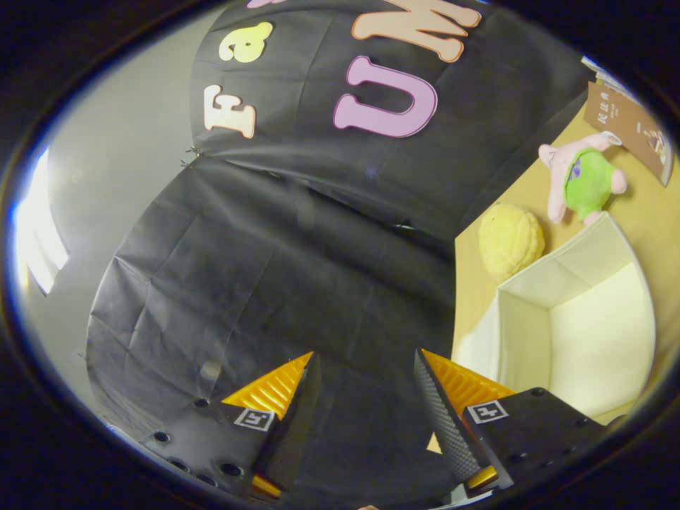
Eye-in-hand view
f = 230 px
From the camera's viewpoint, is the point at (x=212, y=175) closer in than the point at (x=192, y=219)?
no
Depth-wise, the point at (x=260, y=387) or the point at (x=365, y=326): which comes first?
point at (x=260, y=387)
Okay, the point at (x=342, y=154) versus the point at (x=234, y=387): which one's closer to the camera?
point at (x=234, y=387)
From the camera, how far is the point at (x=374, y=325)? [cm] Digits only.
70.2
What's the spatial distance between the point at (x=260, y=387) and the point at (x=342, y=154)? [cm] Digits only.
84.3
